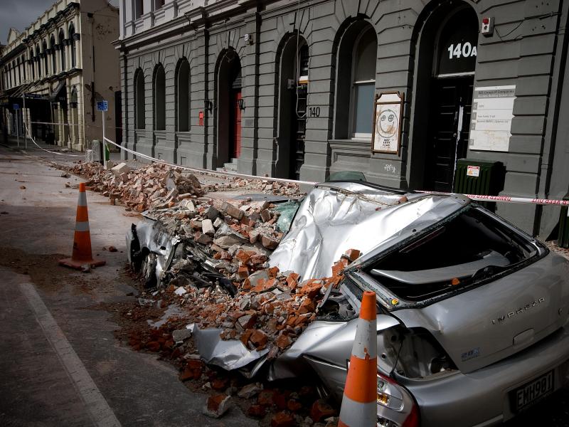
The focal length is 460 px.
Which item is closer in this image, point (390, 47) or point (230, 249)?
point (230, 249)

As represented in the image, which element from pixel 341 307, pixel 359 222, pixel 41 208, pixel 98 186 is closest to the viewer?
pixel 341 307

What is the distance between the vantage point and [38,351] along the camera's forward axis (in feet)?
12.5

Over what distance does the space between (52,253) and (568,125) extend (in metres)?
8.68

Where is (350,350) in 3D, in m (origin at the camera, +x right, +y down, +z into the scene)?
(0.36, 0.75, 2.50)

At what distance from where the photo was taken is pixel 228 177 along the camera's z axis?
17.3 meters

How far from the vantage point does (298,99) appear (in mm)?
14500

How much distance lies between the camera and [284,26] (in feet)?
46.9

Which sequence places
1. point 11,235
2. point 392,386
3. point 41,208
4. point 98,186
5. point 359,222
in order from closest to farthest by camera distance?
point 392,386 < point 359,222 < point 11,235 < point 41,208 < point 98,186

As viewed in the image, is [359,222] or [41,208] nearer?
[359,222]

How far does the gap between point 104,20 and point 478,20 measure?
32.0 meters

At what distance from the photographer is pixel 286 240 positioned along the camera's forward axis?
15.1 feet

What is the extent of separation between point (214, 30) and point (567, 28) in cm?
1339

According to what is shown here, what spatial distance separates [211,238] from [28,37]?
5077cm

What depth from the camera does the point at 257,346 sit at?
3381mm

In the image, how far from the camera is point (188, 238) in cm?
551

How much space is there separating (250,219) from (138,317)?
2380 mm

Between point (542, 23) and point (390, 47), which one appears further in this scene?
point (390, 47)

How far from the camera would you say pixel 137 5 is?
25094mm

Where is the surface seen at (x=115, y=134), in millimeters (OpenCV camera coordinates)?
(-13176, -6130, 35594)

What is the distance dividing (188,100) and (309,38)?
32.2ft

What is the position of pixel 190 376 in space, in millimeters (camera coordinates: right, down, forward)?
(-707, 1234, 3449)

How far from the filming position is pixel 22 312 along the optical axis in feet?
15.1
